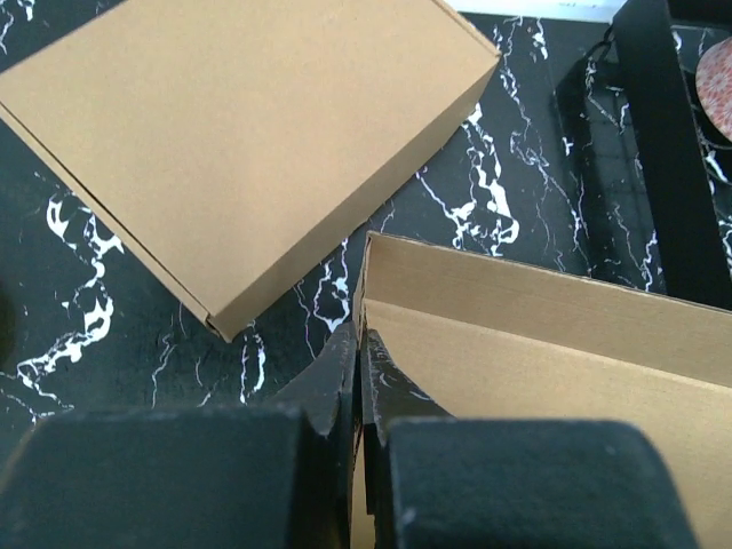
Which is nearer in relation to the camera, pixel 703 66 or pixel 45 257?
pixel 45 257

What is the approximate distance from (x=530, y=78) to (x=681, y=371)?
27.8 centimetres

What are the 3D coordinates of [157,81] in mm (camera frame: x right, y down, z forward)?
(-122, -114, 256)

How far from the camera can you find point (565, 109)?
376 mm

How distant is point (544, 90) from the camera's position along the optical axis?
0.378 metres

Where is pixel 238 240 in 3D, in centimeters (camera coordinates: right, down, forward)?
(-6.9, -2.0, 24.0)

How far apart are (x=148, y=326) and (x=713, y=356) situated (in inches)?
11.93

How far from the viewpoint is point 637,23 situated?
0.349 m

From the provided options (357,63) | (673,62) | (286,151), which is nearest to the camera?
(286,151)

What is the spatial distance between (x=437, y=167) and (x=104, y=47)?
22.9 cm

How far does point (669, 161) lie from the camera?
315mm

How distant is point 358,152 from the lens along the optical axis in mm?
265

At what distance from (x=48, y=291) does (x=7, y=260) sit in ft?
0.109

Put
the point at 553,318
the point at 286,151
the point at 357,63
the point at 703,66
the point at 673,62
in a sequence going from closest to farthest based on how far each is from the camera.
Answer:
1. the point at 553,318
2. the point at 286,151
3. the point at 357,63
4. the point at 673,62
5. the point at 703,66

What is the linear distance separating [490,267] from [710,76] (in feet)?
1.129

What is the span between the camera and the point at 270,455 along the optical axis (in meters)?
0.035

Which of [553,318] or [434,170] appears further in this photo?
[434,170]

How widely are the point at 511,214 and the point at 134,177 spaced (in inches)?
10.14

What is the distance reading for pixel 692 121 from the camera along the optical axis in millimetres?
298

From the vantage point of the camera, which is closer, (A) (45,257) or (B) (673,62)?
(A) (45,257)

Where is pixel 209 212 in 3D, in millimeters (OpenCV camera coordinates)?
(-86, -36, 241)

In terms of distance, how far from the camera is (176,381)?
274mm

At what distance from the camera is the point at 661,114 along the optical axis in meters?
0.323
